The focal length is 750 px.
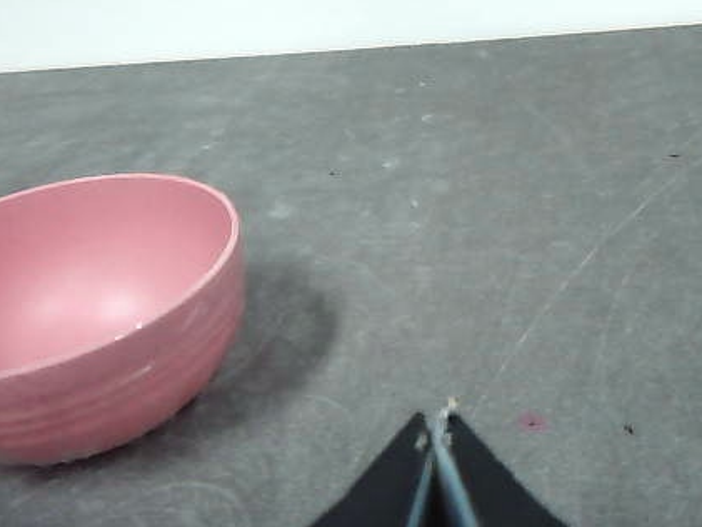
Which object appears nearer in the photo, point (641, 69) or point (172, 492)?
point (172, 492)

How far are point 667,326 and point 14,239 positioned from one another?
0.299 meters

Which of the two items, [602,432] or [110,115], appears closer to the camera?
[602,432]

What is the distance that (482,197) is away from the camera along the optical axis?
1.490 ft

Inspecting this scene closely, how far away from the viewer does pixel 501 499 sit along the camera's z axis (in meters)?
0.094

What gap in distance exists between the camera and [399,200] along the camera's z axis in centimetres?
46.8

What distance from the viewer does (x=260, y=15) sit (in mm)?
762

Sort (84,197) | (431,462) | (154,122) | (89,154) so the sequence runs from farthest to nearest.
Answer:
(154,122), (89,154), (84,197), (431,462)

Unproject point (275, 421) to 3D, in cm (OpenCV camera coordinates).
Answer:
(-3.1, 6.5, 31.4)

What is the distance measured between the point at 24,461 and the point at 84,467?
3.3cm

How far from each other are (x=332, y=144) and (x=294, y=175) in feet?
0.182

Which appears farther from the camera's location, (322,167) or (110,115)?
(110,115)

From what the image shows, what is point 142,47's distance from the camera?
800 millimetres

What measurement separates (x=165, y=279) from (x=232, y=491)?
0.120 metres

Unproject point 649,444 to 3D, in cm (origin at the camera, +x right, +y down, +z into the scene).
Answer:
(11.1, 6.7, 26.8)

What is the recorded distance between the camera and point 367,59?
724 millimetres

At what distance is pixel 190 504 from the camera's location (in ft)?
0.931

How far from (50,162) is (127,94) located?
14.6 centimetres

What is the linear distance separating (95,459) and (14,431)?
0.060 m

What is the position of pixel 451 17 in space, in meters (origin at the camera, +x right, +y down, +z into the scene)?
(0.097, -0.238, 0.731)

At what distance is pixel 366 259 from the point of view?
41.4 cm

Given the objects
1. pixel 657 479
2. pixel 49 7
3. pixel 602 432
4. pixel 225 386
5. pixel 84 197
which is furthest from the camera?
pixel 49 7

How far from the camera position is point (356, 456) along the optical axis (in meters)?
0.290
